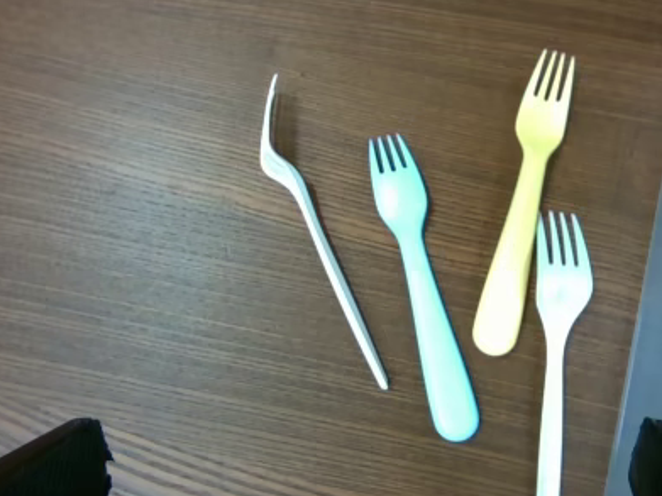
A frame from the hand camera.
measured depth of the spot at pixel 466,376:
26 cm
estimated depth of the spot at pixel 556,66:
29 cm
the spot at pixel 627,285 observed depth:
27 cm
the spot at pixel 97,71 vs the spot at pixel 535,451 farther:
the spot at pixel 97,71
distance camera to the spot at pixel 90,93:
31 cm
